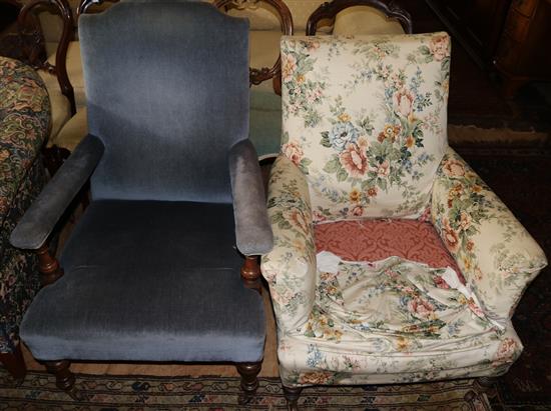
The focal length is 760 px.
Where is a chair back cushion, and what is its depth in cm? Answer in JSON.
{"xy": [366, 121], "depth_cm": 223.4}
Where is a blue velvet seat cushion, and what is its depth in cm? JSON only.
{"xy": [149, 288], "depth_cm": 203.1}
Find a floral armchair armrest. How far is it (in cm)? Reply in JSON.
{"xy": [290, 245], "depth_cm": 196.7}
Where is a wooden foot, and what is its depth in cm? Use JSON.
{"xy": [248, 379], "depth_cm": 215.7}
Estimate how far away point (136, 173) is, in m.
2.314
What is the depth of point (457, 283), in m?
2.135
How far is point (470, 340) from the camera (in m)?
2.047
